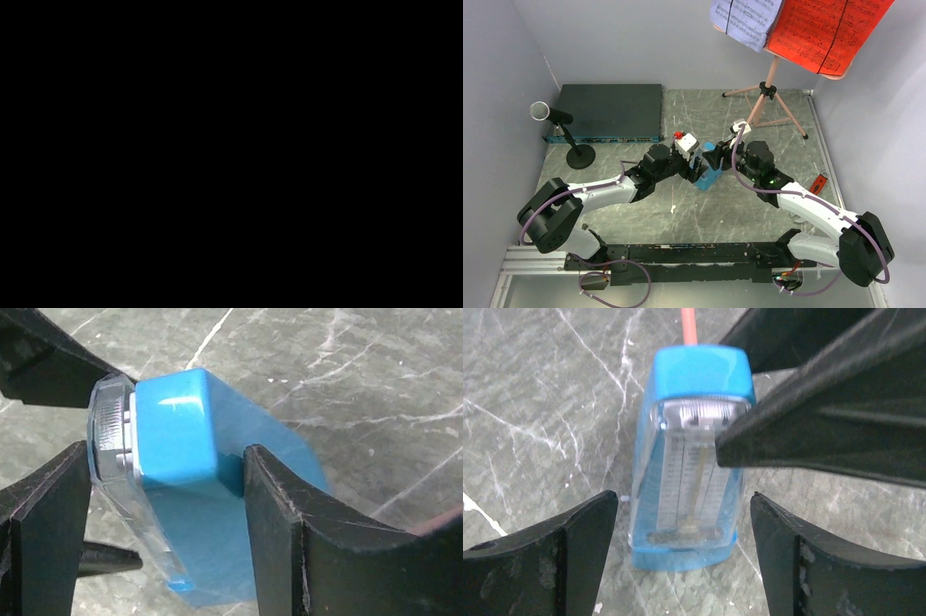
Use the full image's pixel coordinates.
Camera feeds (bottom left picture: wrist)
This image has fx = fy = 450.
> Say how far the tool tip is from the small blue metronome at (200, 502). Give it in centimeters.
1.9 centimeters
